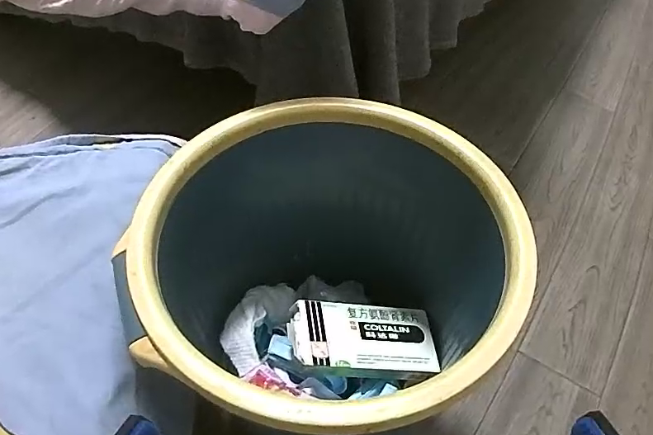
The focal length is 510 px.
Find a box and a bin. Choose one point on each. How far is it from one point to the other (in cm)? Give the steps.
Box: at (341, 340), depth ~ 43.6 cm
Bin: at (328, 187), depth ~ 42.9 cm
Difference in the image plane ~ 13.1 cm
Depth difference = 43.6 - 42.9 = 0.7 cm
Straight-line distance = sqrt(difference in the image plane**2 + depth difference**2) = sqrt(13.1**2 + 0.7**2) = 13.1 cm
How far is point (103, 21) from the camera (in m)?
0.64
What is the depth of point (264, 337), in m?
0.45
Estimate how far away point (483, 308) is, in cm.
35.3
